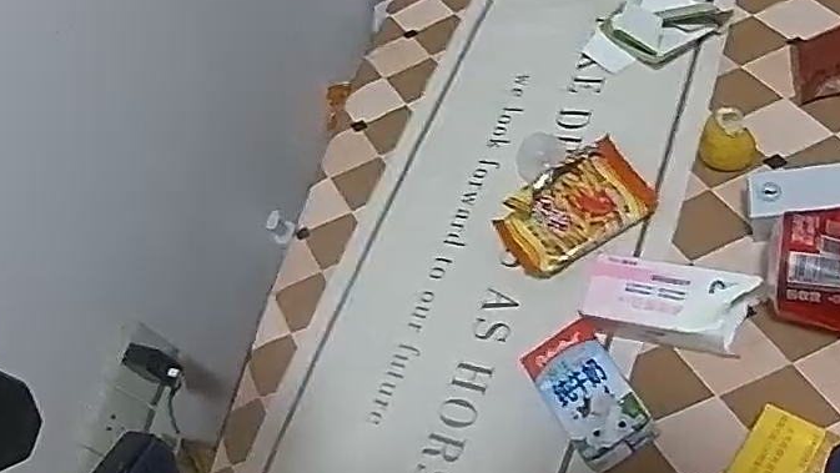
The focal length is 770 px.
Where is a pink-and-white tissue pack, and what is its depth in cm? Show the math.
Position in the image: (669, 303)
Endpoints: (585, 291), (747, 315)
Size in pixels = √((747 − 585)² + (315 − 291)²) = 164 px
True size ≈ 11.3 cm
Distance = focal length × true size ÷ size in pixels = 770 × 11.3 ÷ 164 = 53.1 cm
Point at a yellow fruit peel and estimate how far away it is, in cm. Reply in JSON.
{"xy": [728, 141], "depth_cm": 54.7}
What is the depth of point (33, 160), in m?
0.736
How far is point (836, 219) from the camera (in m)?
0.456
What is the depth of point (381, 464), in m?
0.525
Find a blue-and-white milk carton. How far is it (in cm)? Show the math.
Position in the image: (590, 393)
Endpoints: (553, 418), (624, 375)
Size in pixels = √((624 − 553)² + (418 − 375)²) = 83 px
True size ≈ 5.4 cm
Distance = focal length × true size ÷ size in pixels = 770 × 5.4 ÷ 83 = 50.1 cm
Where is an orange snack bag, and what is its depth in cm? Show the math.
Position in the image: (576, 206)
Endpoints: (504, 247), (635, 168)
Size in pixels = √((635 − 504)² + (247 − 168)²) = 153 px
True size ≈ 11.4 cm
Distance = focal length × true size ÷ size in pixels = 770 × 11.4 ÷ 153 = 57.4 cm
